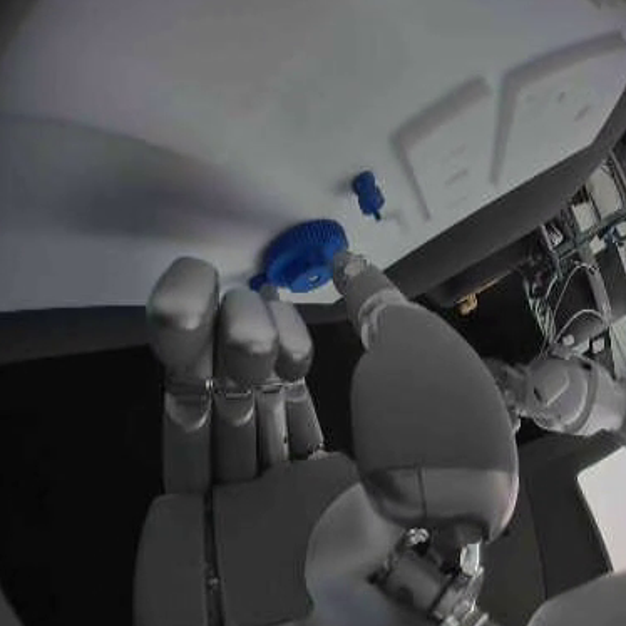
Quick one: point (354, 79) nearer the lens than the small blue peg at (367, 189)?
Yes.
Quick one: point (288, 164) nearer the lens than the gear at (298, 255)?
Yes.
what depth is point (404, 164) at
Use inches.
4.4 in, roughly.
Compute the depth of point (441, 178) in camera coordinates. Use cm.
Somewhere near 12.0 cm.
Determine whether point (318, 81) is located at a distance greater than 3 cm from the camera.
Yes.
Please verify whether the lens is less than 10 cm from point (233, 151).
Yes.
